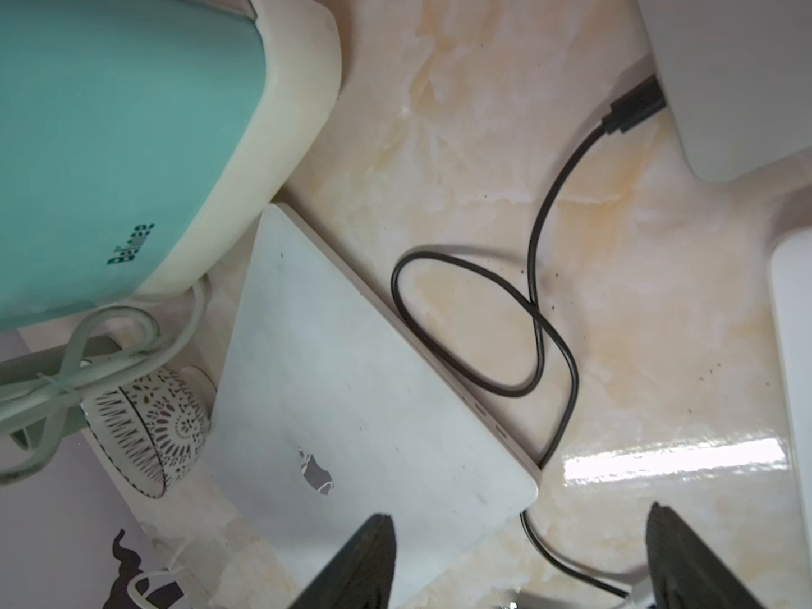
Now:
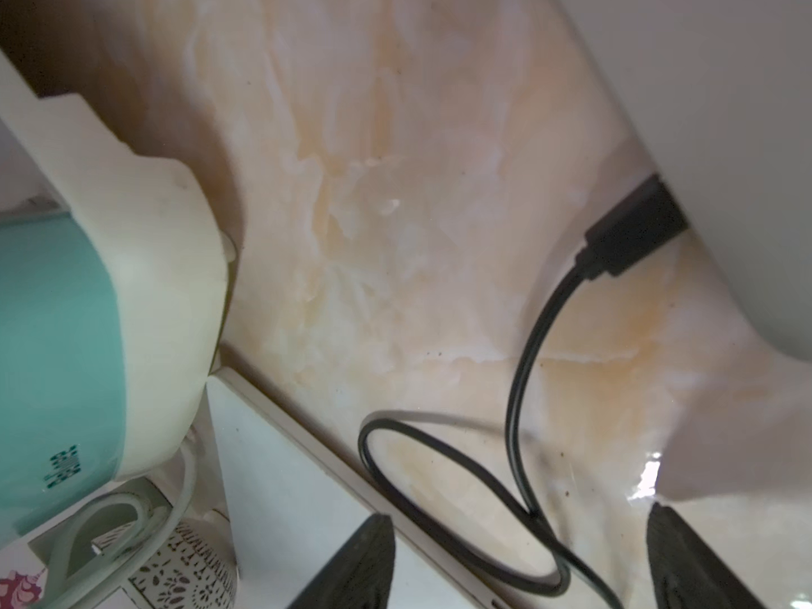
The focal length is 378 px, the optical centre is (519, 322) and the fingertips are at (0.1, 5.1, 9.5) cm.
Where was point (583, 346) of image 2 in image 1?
[588, 191]
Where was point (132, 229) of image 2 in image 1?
[292, 47]
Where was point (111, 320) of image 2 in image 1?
[250, 112]
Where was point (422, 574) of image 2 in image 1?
[427, 380]
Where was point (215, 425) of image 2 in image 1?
[255, 253]
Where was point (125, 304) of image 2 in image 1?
[263, 104]
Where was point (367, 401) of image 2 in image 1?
[410, 237]
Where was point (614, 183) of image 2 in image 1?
[629, 82]
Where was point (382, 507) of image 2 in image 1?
[402, 328]
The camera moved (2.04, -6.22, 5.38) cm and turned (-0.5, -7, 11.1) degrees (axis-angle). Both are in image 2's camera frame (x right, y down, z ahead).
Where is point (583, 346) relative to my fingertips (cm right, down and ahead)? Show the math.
Match in image 1: (588, 191)
Lens distortion: small, but non-square pixels can throw off triangulation
Estimated depth ≈ 9.4 cm
Right of the camera = (x − centre x) × depth ÷ focal length = (583 − 519) × 9.4 ÷ 378 = 1.6 cm
Down from the camera = (y − centre y) × depth ÷ focal length = (346 − 322) × 9.4 ÷ 378 = 0.6 cm
Offset = (right, down, depth) − fingertips = (1.6, 0.6, 9.4) − (0.1, 5.1, 9.5) = (1.5, -4.5, -0.1) cm
Between the fingers? no
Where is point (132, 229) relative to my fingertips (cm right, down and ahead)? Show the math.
Match in image 1: (292, 47)
Lens distortion: small
Corrected for the turn = (292, 47) rotated by (0.5, 7, -11.1) degrees = (305, 103)
Parallax in x = 305 − 132 = 173 px
Pixels from centre = 305 − 519 = -214 px
Depth = (focal length × move right − pixels from centre × move ahead) ÷ parallax = (378 × 2.04 − (-214) × 5.38) ÷ 173 = (771.12 − (-1151.32)) ÷ 173 = 1922.44 ÷ 173 = 11.1 cm
Right of the camera ≈ -11.4 cm
Down from the camera ≈ -2.5 cm
Offset = (right, down, depth) − fingertips = (-11.4, -2.5, 11.1) − (0.1, 5.1, 9.5) = (-11.5, -7.6, 1.6) cm
Between the fingers? no
